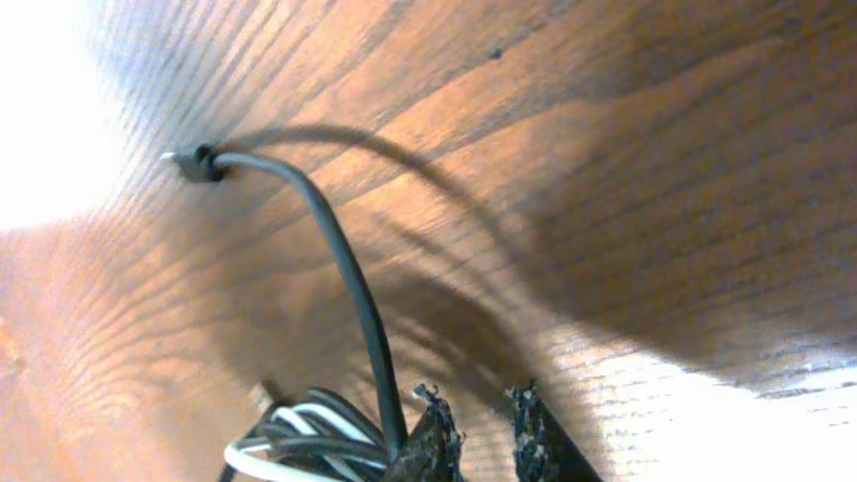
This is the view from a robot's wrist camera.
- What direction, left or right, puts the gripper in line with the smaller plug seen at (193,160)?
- Left, no doubt.
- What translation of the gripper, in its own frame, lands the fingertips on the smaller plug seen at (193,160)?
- It's 11.4 centimetres left, 2.9 centimetres up and 12.3 centimetres forward.
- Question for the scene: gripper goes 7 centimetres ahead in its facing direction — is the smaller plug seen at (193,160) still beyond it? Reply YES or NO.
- YES.
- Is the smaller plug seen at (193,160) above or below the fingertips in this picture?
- The smaller plug seen at (193,160) appears above the fingertips in the picture.
